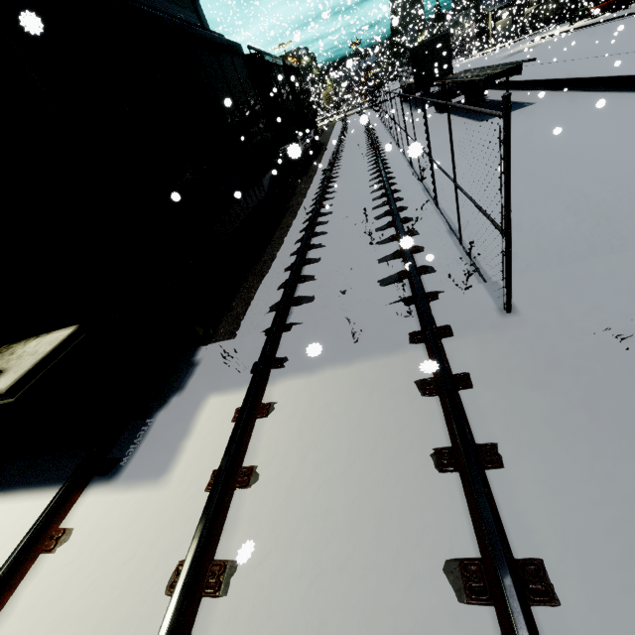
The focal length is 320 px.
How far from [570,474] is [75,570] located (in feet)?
13.2

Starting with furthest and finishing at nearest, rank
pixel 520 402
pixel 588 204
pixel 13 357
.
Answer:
1. pixel 588 204
2. pixel 13 357
3. pixel 520 402

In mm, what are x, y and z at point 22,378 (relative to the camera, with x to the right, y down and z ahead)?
(-2658, 550, 2859)

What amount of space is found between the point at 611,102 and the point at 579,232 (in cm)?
914

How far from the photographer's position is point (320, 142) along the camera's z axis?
2566cm

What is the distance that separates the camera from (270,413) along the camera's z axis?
11.4 ft

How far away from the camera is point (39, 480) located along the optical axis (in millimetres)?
3873

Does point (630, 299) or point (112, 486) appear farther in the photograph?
point (112, 486)

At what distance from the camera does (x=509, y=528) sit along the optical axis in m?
2.01

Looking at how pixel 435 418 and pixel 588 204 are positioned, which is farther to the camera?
pixel 588 204

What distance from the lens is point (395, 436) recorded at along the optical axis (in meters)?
2.78

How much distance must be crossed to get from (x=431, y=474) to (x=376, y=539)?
0.61 metres

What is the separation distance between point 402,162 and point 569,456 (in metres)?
11.0

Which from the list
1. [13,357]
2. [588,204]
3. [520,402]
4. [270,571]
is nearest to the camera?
[270,571]

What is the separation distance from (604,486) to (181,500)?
10.8 ft

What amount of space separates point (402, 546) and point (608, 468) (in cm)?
144

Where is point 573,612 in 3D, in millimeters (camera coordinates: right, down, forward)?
(1324, 1523, 1639)

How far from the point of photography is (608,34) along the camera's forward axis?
861 inches

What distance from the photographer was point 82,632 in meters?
2.35

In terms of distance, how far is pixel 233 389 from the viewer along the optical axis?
4.03 m

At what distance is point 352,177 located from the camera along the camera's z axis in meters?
11.8

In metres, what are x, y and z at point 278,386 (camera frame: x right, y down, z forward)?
(-0.47, 0.83, 3.80)
